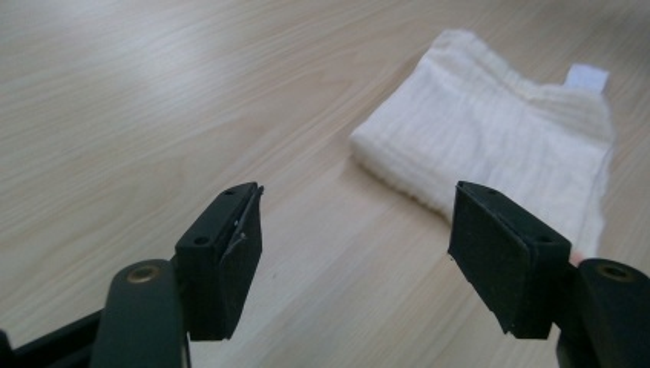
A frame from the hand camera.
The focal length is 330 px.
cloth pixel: (497,129)
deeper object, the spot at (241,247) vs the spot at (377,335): spot at (377,335)
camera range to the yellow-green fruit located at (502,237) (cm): Yellow-green fruit not found
